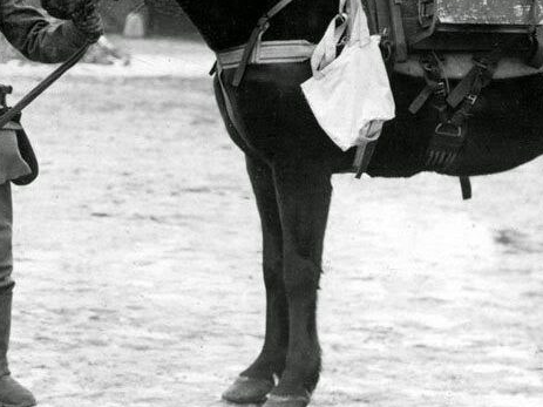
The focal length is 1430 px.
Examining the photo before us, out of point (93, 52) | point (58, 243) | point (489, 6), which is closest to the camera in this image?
point (489, 6)

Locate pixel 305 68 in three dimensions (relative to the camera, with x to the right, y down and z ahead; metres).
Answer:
(0.14, -0.54, 5.71)

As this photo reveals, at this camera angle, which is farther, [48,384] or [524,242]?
[524,242]

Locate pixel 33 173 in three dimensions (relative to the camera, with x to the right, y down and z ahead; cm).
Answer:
(-100, -13, 606)

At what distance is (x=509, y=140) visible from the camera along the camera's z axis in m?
6.06

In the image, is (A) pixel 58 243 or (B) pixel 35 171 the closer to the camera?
(B) pixel 35 171

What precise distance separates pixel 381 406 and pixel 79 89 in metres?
14.2

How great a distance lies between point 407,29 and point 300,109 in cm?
54

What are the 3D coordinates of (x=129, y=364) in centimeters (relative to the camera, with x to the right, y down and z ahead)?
(-64, 73, 658)

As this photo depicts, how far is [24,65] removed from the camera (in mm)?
18784

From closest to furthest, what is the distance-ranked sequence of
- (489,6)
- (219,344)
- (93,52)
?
(489,6) → (219,344) → (93,52)

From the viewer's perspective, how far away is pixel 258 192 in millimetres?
6166

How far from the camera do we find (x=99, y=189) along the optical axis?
11.8 meters

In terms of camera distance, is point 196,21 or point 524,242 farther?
point 524,242

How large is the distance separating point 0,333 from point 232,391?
99 cm

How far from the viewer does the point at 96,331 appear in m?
7.18

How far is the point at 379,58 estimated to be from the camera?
551 centimetres

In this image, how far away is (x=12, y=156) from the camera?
19.1ft

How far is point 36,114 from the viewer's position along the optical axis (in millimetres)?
16413

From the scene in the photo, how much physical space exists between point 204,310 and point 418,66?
2.52 m

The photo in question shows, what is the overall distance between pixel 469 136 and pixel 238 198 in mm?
5976

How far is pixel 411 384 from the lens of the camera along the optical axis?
6.41 m

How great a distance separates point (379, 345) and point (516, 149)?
4.86ft
